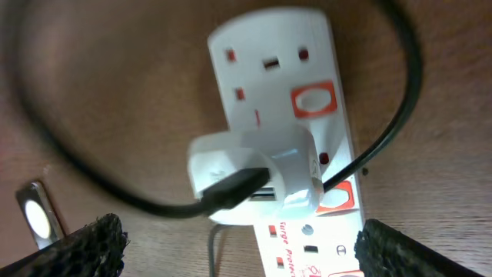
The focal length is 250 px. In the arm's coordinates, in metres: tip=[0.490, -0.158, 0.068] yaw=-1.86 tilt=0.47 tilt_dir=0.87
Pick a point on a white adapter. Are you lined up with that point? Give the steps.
White adapter: at (277, 148)
Spot straight below the gripper: (263, 203)
Gap right in the image: about 0.005 m
Gap up in the image: about 0.025 m
Image right, in the arm's axes = (cos(yaw), sin(yaw)) = (cos(-1.86), sin(-1.86)) = (-0.285, -0.958)
Image up, in the arm's axes = (-sin(yaw), cos(yaw)) = (0.958, -0.285)
Move = gap right * image right + gap up * image up = 0.005 * (-0.285, -0.958) + 0.025 * (0.958, -0.285) = (0.023, -0.012) m
New position = tip + move = (0.490, -0.158) + (0.023, -0.012) = (0.513, -0.170) m
Distance to move = sqrt(0.023^2 + (-0.012)^2) = 0.026 m
Lined up (within 0.02 m)? 0.026 >= 0.02, so no
